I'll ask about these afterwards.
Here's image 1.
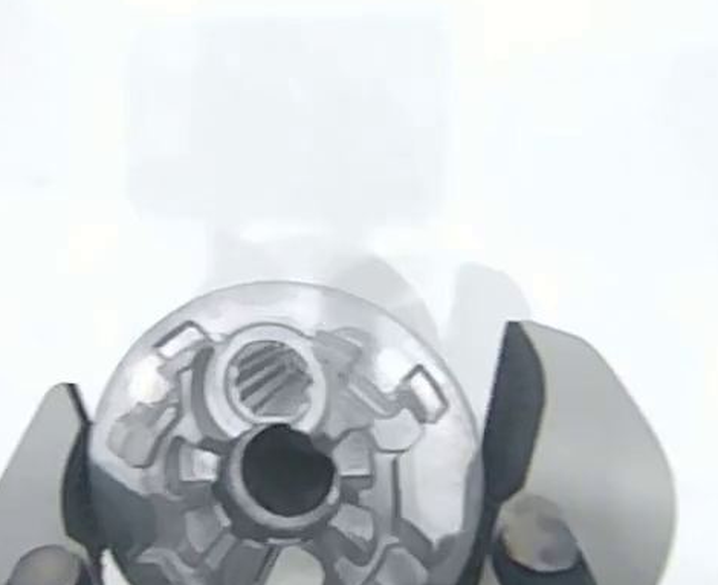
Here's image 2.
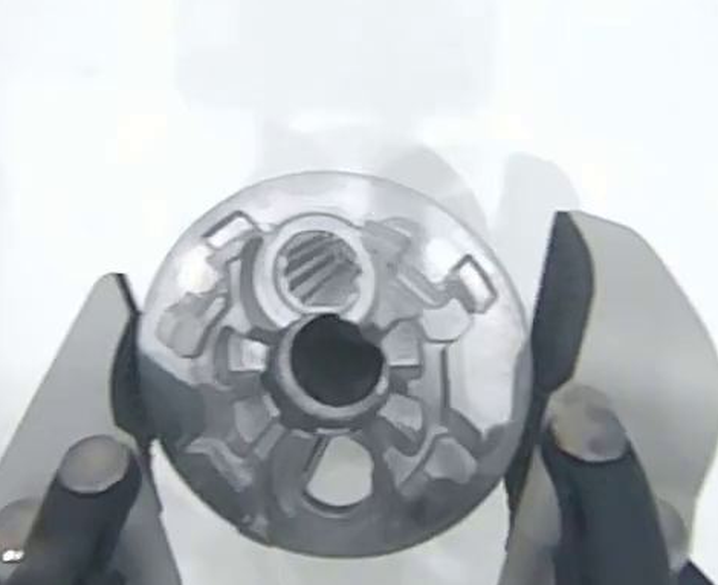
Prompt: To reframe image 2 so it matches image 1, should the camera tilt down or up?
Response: up

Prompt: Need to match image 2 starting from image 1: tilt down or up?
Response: down

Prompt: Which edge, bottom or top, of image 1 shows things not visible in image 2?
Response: top

